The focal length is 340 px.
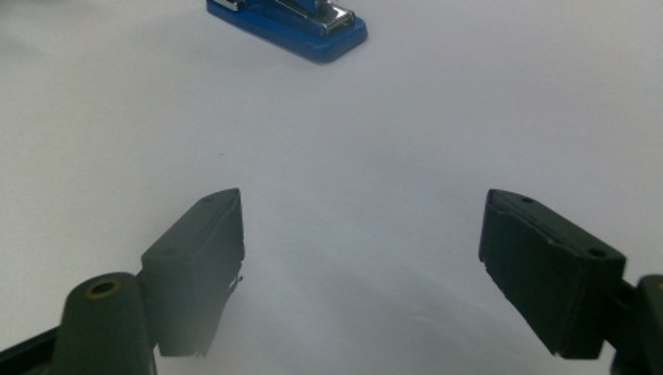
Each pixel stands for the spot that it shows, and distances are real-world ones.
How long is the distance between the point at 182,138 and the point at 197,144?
0.037 feet

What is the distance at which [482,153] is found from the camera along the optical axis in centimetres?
16.9

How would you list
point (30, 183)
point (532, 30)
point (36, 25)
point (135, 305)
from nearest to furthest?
1. point (135, 305)
2. point (30, 183)
3. point (532, 30)
4. point (36, 25)

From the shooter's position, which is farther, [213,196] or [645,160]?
[645,160]

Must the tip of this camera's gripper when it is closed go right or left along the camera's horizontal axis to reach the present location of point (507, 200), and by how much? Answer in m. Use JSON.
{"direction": "right", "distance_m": 0.037}

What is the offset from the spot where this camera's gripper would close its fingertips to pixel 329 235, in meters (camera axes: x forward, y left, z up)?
(0.032, 0.009, -0.012)

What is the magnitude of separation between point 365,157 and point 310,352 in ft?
0.306

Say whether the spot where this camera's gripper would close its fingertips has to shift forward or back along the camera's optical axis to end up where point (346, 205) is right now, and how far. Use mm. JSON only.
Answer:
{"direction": "forward", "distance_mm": 41}

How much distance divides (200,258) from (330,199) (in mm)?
93

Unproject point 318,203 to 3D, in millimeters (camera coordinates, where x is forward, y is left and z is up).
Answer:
(154, 5, -7)

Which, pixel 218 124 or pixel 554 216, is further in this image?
pixel 218 124

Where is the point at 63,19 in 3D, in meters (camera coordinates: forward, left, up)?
(0.269, 0.213, 0.135)

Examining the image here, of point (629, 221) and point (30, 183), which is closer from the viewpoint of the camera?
point (629, 221)

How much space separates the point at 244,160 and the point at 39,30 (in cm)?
22.7

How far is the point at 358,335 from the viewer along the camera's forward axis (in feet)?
0.394

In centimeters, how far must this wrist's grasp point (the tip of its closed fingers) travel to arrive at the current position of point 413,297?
4.2

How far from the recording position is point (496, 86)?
199 mm

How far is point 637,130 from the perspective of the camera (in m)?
0.174

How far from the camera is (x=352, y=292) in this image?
0.129 meters

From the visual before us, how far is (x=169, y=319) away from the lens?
0.205 feet

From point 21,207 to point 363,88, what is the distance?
7.28 inches

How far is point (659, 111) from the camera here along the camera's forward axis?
0.182 m

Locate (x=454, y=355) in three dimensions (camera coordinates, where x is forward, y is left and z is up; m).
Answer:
(0.115, -0.042, -0.057)

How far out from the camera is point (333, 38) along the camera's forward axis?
0.217 metres

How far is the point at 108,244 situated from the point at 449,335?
0.468 ft

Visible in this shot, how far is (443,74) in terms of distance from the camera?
0.685ft

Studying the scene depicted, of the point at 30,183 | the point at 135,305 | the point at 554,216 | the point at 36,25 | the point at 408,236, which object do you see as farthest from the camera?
the point at 36,25
